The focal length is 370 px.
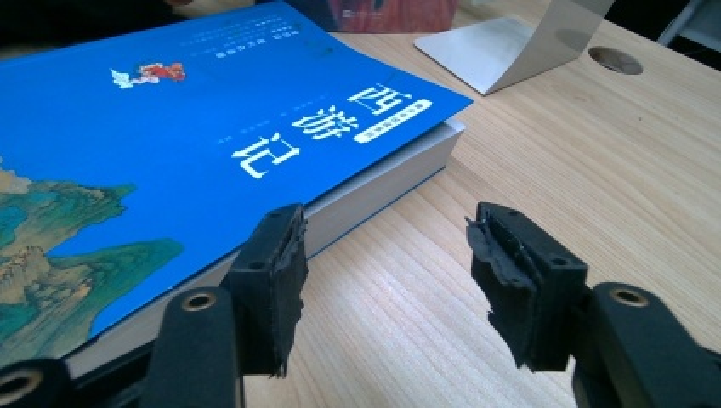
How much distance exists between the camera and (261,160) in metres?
0.153

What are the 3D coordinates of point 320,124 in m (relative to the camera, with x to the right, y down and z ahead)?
(-0.018, -0.037, 0.171)

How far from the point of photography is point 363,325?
15.2 cm

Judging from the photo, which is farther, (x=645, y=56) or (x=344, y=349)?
(x=645, y=56)

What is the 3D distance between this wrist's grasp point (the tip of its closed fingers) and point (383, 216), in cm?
7.7

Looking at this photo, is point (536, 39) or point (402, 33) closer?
point (536, 39)

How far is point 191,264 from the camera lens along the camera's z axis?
0.391 ft

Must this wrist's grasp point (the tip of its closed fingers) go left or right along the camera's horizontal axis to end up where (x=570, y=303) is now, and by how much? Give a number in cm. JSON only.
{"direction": "right", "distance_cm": 3.2}

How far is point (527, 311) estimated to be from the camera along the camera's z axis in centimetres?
7.4

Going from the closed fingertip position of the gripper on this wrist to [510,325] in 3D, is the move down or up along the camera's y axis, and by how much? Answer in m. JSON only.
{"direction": "down", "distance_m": 0.018}

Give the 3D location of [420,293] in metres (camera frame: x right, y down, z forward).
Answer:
(0.028, 0.039, 0.164)

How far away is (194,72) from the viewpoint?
192 mm

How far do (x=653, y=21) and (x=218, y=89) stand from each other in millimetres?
1989

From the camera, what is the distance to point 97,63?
0.187 m

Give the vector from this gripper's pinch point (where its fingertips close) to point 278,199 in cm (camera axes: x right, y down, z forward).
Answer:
(-3.9, -1.0, 2.7)

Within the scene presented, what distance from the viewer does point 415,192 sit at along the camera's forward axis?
0.202 meters

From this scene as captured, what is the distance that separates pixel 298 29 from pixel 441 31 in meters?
0.155

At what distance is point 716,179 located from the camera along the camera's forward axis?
0.801 ft

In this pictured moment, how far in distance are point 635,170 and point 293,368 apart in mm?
243

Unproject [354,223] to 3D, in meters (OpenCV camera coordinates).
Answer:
(-0.002, 0.009, 0.178)

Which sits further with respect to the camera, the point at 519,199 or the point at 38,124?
the point at 519,199

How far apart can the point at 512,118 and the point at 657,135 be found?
0.112m

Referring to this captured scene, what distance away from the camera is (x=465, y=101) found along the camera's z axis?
7.02 inches

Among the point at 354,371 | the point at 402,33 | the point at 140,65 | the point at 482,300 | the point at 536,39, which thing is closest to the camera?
the point at 354,371

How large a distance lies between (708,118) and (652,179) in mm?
120

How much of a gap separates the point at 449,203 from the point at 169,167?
137 mm

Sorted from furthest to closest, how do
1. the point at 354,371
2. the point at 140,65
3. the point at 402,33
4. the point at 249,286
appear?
the point at 402,33, the point at 140,65, the point at 354,371, the point at 249,286
